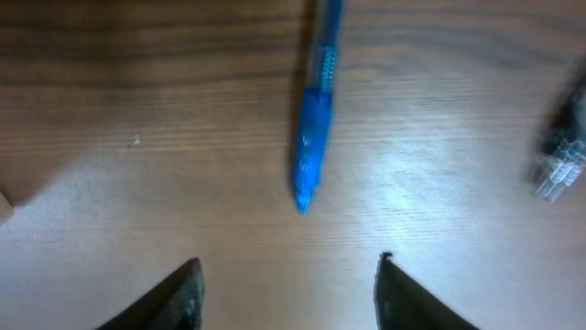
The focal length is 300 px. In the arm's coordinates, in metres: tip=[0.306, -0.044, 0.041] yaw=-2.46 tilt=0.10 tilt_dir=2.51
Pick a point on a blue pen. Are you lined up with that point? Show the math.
Blue pen: pixel (318, 95)
Spot straight below the gripper: (288, 187)
Offset right in the picture ≈ 0.010 m
Offset up in the picture ≈ 0.044 m
Picture right, in the arm's axes = (cos(yaw), sin(yaw)) = (cos(-2.46), sin(-2.46)) = (-0.777, -0.630)
Picture up, in the arm's axes = (-sin(yaw), cos(yaw)) = (0.630, -0.777)
Move = offset right × picture right + offset up × picture up = 0.010 × (-0.777, -0.630) + 0.044 × (0.630, -0.777) = (0.020, -0.040) m
Target = tip + move = (0.306, -0.044) + (0.020, -0.040) = (0.326, -0.084) m
Length of the move = √(0.020² + (-0.040)²) = 0.045 m
Lined up (within 0.02 m)? 0.045 ≥ 0.02, so no
